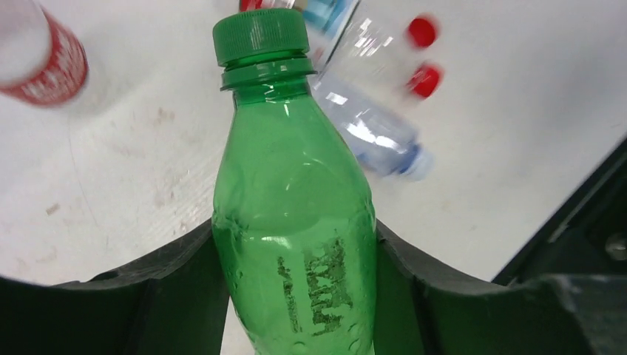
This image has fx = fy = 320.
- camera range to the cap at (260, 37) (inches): 3.5
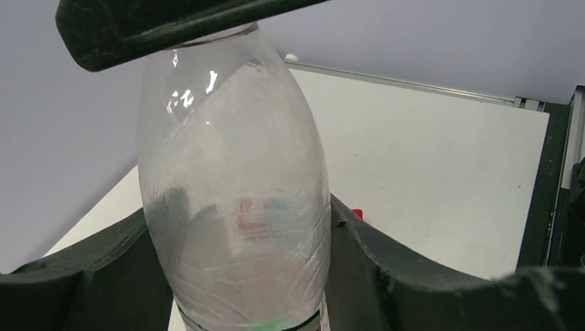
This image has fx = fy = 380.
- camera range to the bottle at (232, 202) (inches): 3.6
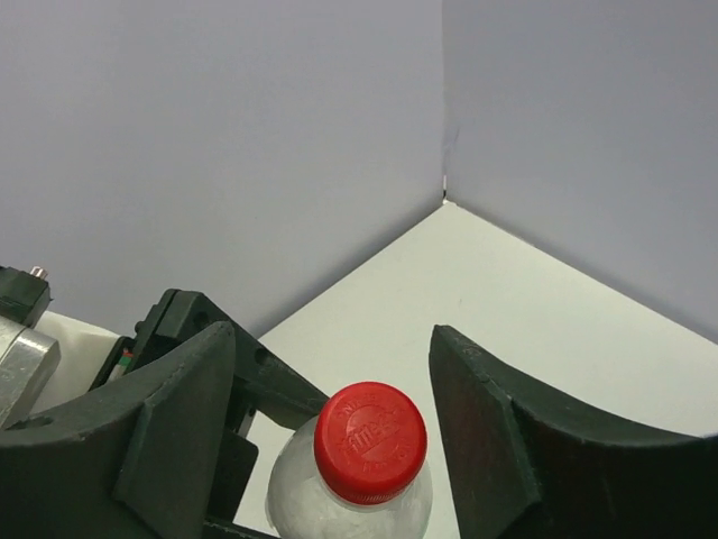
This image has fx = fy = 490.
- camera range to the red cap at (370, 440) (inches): 4.9
